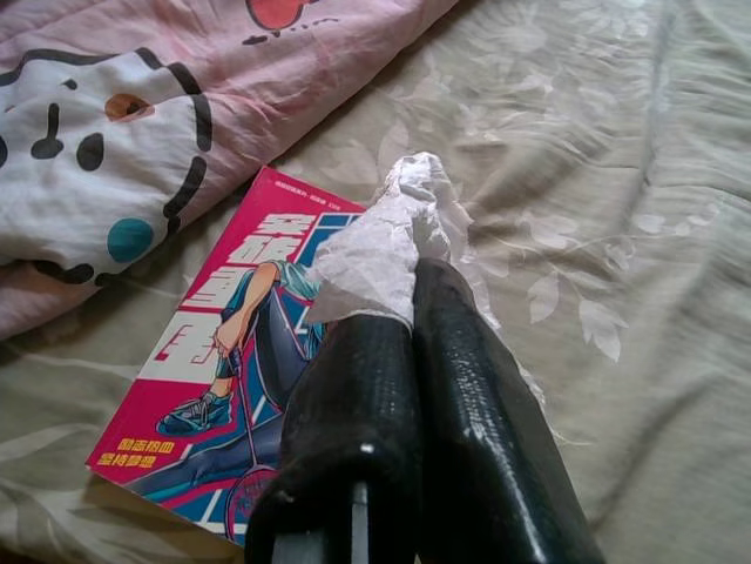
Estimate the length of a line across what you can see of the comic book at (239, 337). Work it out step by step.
Actual size ≈ 18.0 cm
Edges: (163, 505), (308, 186)
Size in the image = √((308 − 163)² + (505 − 186)²) = 350 px
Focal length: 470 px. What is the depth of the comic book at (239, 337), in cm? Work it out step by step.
Depth = focal length × actual size ÷ size in the image = 470 × 18.0 ÷ 350 = 24.2 cm
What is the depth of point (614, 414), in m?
0.248
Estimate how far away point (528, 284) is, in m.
0.275
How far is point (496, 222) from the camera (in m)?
0.286
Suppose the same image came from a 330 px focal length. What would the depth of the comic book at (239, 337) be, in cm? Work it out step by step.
Depth = focal length × actual size ÷ size in the image = 330 × 18.0 ÷ 350 = 17.0 cm
